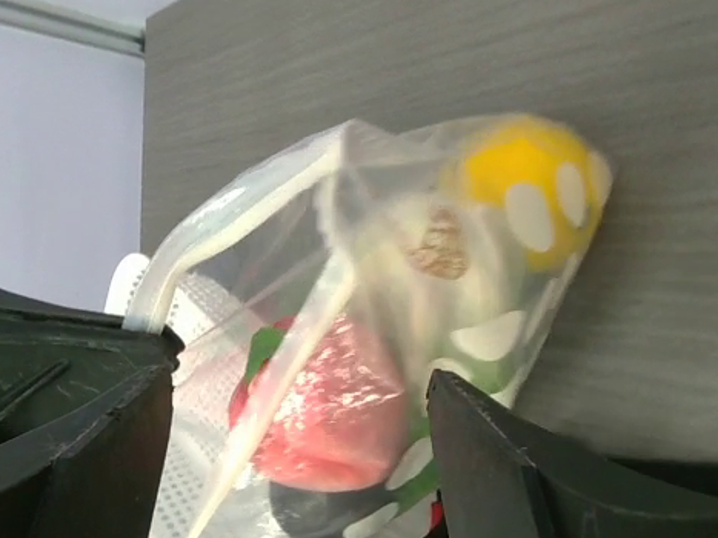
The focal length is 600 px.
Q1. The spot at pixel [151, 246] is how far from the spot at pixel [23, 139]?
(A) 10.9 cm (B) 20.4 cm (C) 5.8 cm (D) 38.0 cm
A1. (B)

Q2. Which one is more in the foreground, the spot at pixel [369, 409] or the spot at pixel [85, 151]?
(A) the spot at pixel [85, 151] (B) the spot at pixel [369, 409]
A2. (B)

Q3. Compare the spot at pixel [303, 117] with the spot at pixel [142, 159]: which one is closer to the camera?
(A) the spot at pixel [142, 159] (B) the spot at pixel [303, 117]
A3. (B)

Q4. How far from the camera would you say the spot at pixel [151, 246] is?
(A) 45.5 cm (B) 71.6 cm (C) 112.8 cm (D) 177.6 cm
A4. (B)

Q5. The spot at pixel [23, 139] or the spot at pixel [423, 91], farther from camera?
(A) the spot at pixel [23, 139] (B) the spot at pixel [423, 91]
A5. (A)

